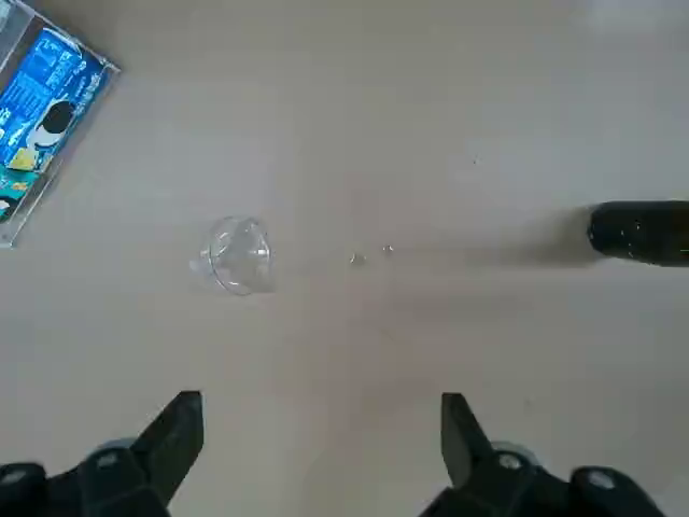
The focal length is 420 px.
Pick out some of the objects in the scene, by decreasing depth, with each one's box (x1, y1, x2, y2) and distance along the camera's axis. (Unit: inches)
1. clear glass cup: [191, 216, 273, 296]; 24.8 in
2. blue snack package: [0, 28, 106, 222]; 20.9 in
3. dark glass bottle: [588, 200, 689, 266]; 20.3 in
4. clear plastic container: [0, 0, 119, 248]; 19.9 in

